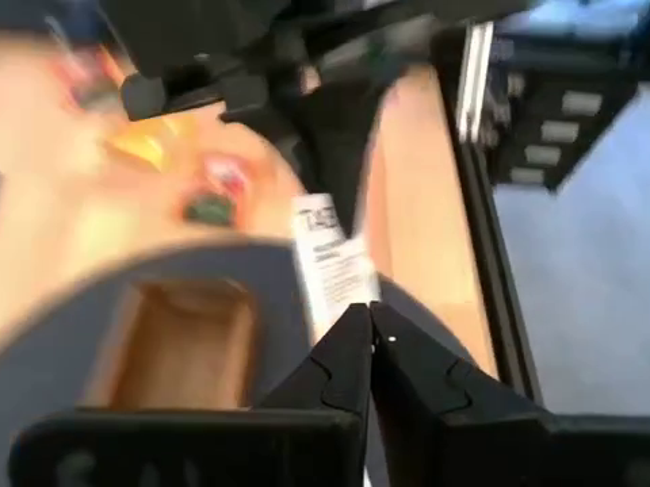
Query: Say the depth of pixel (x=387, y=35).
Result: about 15.4 cm
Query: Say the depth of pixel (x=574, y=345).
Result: about 125.7 cm
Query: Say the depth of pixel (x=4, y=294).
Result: about 32.1 cm
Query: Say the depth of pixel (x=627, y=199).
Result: about 159.7 cm
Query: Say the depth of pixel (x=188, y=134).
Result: about 42.7 cm
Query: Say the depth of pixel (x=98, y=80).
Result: about 45.4 cm
